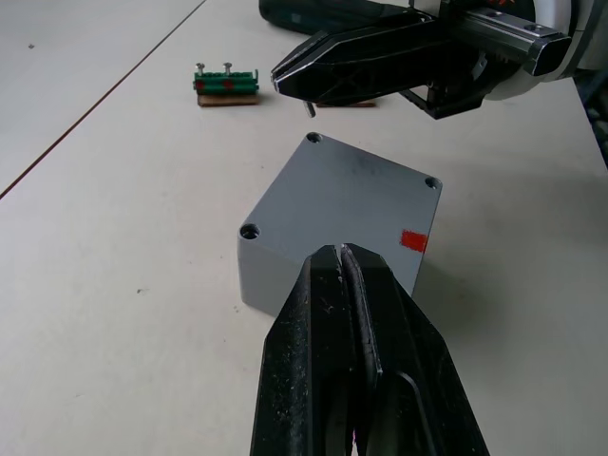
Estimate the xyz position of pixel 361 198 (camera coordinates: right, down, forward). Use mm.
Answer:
(24, -13, 163)

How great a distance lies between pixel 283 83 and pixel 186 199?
4.27 inches

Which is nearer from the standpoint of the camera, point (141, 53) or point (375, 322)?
point (375, 322)

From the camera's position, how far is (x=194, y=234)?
21.0 centimetres

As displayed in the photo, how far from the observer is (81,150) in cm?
23.7

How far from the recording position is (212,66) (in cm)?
31.2

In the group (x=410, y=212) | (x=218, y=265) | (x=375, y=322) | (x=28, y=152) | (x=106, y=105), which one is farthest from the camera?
(x=106, y=105)

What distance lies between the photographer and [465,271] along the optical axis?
212mm

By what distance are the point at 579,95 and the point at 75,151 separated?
1.447ft

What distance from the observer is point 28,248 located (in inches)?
7.58

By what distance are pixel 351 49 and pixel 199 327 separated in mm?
138

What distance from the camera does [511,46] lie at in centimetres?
12.7

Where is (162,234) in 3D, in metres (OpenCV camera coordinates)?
(-0.079, 0.003, 0.208)

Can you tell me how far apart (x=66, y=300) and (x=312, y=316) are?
0.163 m

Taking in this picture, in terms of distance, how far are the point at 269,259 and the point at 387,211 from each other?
2.13 inches

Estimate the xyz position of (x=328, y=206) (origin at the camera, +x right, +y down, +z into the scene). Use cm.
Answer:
(1.0, -0.9, 15.8)

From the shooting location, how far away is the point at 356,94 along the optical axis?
0.151 m

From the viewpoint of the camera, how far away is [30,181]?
21.8cm

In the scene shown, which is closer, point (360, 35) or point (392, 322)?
point (392, 322)

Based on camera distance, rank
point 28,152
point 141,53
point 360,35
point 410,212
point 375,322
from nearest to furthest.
1. point 375,322
2. point 360,35
3. point 410,212
4. point 28,152
5. point 141,53

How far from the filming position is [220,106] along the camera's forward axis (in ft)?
0.922

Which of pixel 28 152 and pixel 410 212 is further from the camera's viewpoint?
pixel 28 152
